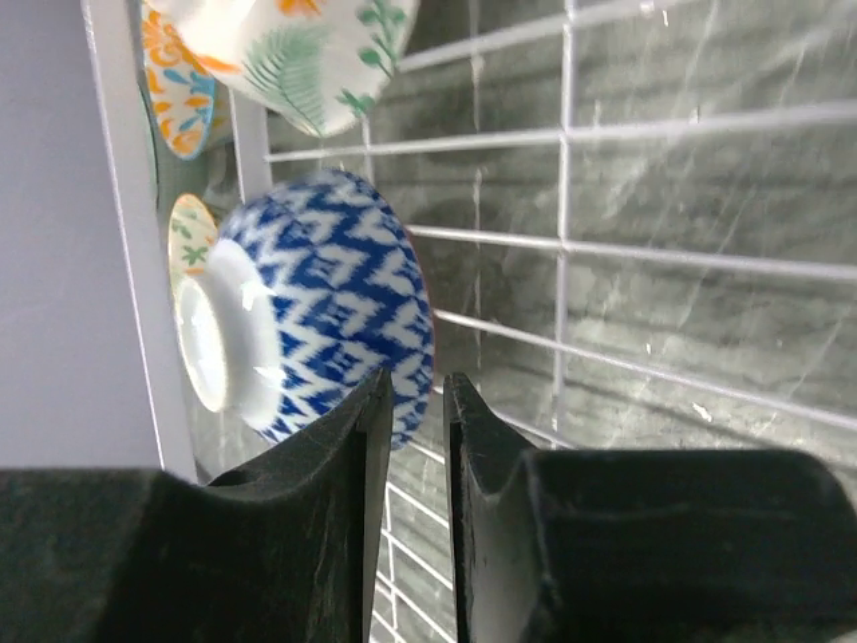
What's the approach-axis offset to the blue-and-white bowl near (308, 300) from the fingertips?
About 0.024 metres
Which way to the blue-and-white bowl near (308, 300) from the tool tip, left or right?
Left
